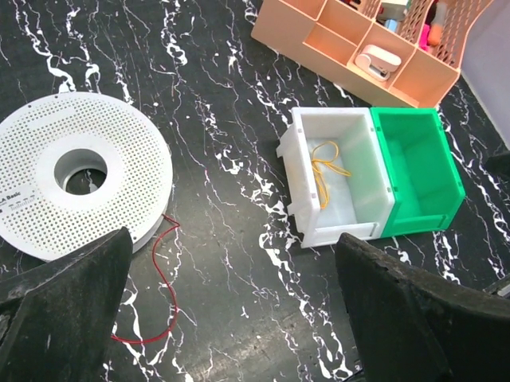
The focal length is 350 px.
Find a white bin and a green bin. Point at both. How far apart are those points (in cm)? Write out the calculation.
White bin: at (355, 214), depth ≈ 51.7 cm
Green bin: at (429, 191), depth ≈ 53.2 cm
Gap in the image plane ≈ 12.5 cm
Depth gap = 53.2 - 51.7 = 1.5 cm
Straight-line distance = sqrt(gap in the image plane^2 + depth gap^2) = sqrt(12.5^2 + 1.5^2) = 12.6 cm
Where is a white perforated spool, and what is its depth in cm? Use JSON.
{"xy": [74, 126], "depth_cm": 38.9}
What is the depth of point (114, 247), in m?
0.130
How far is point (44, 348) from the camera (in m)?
0.083
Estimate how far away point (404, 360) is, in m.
0.089
